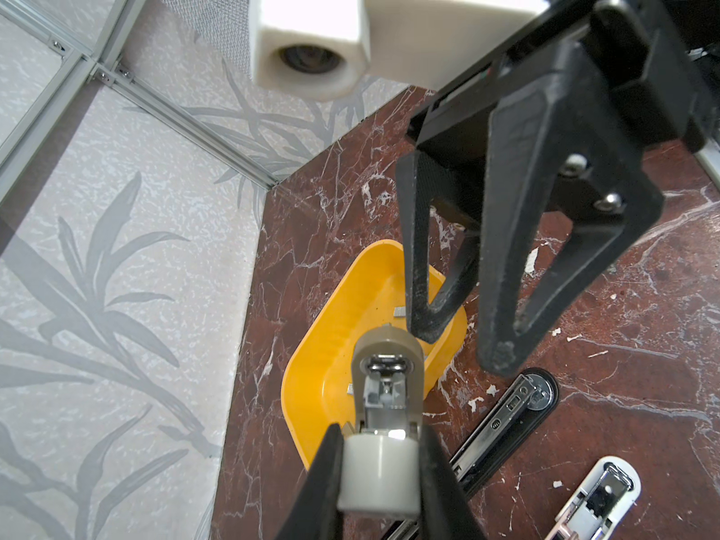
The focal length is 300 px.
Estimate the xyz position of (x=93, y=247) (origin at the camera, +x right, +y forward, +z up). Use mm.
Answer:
(-442, 547, 36)

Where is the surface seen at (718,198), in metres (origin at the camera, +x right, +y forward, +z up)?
(0.299, 0.227, 0.056)

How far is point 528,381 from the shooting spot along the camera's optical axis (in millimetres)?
249

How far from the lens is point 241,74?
2.101 ft

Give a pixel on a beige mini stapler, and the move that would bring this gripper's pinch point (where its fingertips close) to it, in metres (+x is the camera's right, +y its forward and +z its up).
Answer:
(386, 374), offset (0.002, 0.007, 0.018)

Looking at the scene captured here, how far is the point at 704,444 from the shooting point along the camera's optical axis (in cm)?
19.2

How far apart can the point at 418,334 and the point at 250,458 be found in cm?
48.6

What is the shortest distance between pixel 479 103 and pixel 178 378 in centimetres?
64.7

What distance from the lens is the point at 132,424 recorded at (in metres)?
0.512

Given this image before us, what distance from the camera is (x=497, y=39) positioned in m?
0.100

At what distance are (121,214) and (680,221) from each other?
795mm

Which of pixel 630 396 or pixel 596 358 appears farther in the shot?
pixel 596 358

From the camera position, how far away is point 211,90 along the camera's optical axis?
2.202 feet

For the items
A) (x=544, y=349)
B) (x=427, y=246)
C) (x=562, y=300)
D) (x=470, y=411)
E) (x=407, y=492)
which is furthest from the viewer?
(x=470, y=411)

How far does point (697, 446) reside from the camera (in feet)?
0.636

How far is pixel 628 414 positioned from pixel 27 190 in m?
0.803

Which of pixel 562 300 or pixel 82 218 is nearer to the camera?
pixel 562 300

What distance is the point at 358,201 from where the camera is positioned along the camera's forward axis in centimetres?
54.7
